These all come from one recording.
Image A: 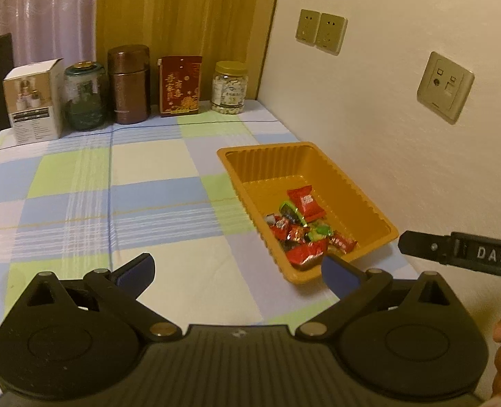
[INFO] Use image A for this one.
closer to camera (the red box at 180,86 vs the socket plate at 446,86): The socket plate.
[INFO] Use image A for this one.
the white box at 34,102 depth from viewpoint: 0.393 m.
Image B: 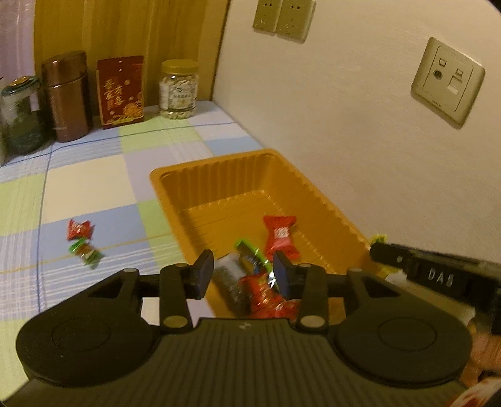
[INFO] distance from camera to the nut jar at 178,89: 0.488 m.
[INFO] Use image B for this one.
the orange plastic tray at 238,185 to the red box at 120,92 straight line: 0.338 m.
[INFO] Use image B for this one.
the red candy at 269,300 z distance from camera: 0.213 m.
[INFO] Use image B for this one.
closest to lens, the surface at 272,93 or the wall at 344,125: The wall at 344,125.
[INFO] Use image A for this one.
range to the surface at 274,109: 0.733 m.
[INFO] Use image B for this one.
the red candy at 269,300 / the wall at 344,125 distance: 0.276 m.
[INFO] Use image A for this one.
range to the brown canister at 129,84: 0.516 m.
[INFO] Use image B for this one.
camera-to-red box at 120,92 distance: 0.424 m.
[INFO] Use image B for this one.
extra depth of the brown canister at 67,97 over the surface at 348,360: 0.308 m.
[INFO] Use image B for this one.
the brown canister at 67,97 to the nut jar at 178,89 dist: 0.260 m.
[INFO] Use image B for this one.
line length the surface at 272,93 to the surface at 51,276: 0.500 m.
